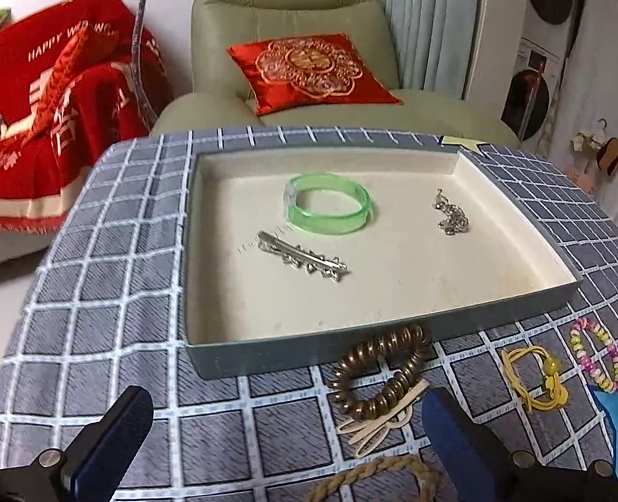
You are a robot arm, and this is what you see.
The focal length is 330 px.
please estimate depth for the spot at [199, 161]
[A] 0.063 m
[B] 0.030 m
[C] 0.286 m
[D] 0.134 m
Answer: [C] 0.286 m
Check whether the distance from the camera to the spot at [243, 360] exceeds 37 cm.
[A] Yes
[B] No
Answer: [B] No
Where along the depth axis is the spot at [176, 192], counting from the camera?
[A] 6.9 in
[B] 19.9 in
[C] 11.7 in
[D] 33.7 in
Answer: [C] 11.7 in
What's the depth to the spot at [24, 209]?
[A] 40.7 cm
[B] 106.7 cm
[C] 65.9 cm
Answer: [C] 65.9 cm
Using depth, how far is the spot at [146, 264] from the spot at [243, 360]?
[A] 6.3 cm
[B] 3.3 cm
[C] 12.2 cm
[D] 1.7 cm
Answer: [C] 12.2 cm
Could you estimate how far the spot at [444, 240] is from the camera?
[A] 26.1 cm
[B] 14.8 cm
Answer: [A] 26.1 cm
